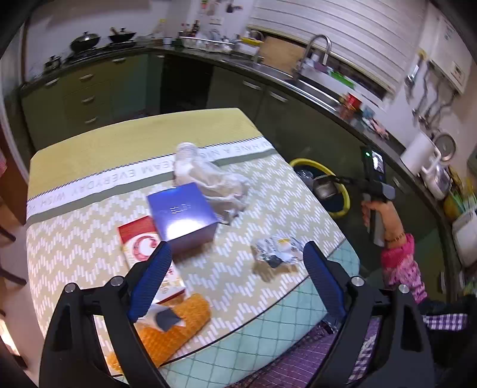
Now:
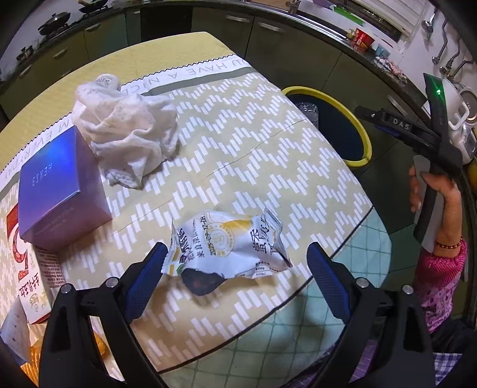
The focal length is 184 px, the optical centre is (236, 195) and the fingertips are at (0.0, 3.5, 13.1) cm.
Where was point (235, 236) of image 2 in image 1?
[283, 245]
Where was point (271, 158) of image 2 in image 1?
[290, 213]
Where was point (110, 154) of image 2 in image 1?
[213, 203]
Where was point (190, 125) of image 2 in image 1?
[248, 191]
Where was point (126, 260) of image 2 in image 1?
[226, 261]
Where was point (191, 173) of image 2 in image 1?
[254, 219]
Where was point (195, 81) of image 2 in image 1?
[242, 158]
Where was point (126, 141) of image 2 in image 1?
[228, 199]
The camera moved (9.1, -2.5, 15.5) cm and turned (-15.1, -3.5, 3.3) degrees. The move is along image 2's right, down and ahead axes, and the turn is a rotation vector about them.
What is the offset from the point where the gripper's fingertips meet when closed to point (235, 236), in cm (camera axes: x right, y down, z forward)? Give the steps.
Same point in image 1: (283, 245)
Lens distortion: too large to triangulate
Depth: about 11.1 cm
Right of the camera = (x - centre x) * depth / focal length = (235 - 236) * 11.1 / 184 = -0.1 cm
Down from the camera = (y - centre y) * depth / focal length = (236 - 195) * 11.1 / 184 = 2.5 cm
From the fingertips = (right, down, depth) - fingertips = (-0.1, 2.5, 11.1) - (0.0, 3.5, 13.1) = (-0.1, -1.0, -2.0) cm
If I closed now, would that point be between the fingertips? maybe
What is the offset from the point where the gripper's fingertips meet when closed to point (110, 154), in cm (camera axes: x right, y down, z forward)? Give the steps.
Same point in image 1: (213, 203)
Lens distortion: too large to triangulate
Depth: about 12.1 cm
Right of the camera: about -10.3 cm
Down from the camera: about -3.4 cm
From the fingertips = (right, down, depth) - fingertips = (-10.3, -3.4, 12.1) - (0.0, 3.5, 13.1) = (-10.3, -6.9, -1.0) cm
If I closed now, would that point be between the fingertips? no
